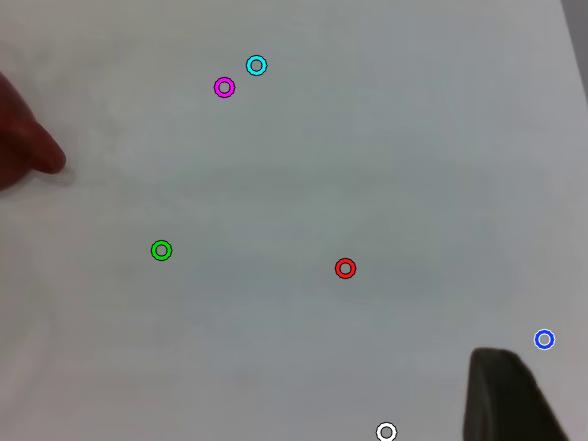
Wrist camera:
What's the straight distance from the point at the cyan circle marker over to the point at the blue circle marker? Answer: 348 mm
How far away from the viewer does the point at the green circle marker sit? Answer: 527 mm
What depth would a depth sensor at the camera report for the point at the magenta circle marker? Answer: 609 mm
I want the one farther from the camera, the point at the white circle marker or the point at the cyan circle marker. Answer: the point at the cyan circle marker
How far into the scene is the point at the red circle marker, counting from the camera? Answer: 519 mm
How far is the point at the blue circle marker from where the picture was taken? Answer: 489 mm
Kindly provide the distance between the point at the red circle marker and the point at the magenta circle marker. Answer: 213 mm
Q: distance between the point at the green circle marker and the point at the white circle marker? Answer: 220 mm
